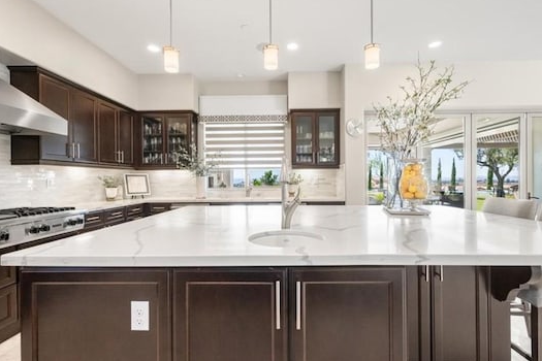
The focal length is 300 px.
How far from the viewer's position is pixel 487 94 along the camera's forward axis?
169 inches

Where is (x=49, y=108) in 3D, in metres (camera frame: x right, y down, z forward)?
(-2.30, -0.75, 3.15)

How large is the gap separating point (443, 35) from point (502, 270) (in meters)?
3.18

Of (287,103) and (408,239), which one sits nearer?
(408,239)

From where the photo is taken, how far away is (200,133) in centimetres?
535

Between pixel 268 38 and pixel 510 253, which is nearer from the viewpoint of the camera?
pixel 510 253

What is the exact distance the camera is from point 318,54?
4105mm

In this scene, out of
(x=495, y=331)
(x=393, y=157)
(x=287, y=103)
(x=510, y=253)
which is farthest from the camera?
(x=287, y=103)

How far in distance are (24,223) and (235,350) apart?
2.23 meters

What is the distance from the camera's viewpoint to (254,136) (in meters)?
5.38

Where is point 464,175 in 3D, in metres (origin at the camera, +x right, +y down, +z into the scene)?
(3.04, -0.08, 4.60)

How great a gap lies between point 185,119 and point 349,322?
448 centimetres

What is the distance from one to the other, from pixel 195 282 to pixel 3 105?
239cm

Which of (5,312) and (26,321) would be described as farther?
(5,312)

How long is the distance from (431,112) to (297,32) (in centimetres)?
216

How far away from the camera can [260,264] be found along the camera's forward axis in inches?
41.8

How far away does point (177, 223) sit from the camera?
183 centimetres

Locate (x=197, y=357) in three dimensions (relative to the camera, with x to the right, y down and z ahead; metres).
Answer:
(-0.28, 0.67, 1.14)

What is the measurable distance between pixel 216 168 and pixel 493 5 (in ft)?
14.2

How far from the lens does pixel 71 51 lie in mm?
3448

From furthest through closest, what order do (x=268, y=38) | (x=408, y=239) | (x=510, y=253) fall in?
(x=268, y=38), (x=408, y=239), (x=510, y=253)

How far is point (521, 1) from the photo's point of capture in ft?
9.50

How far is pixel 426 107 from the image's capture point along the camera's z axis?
192cm
